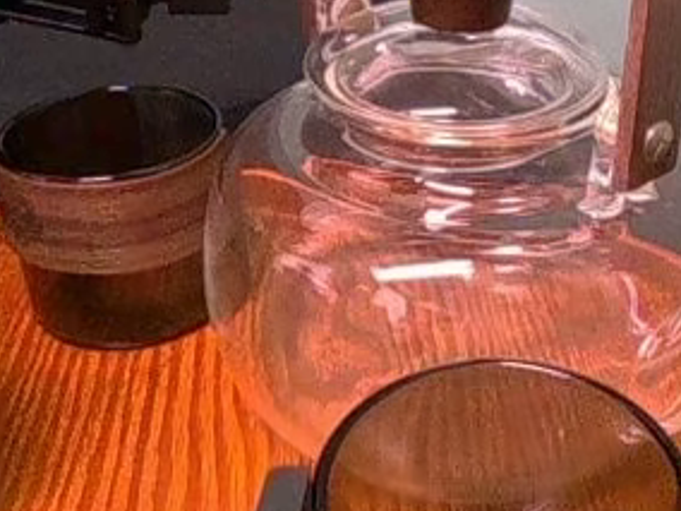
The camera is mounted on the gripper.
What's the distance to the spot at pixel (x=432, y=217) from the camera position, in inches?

8.6in.

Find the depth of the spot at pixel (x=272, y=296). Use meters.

0.238m.

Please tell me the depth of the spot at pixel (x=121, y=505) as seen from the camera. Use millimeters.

250mm.

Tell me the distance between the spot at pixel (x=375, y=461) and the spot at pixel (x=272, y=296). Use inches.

2.5in.

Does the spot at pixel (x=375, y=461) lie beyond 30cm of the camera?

No.

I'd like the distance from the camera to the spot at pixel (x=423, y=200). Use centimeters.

21.9cm.

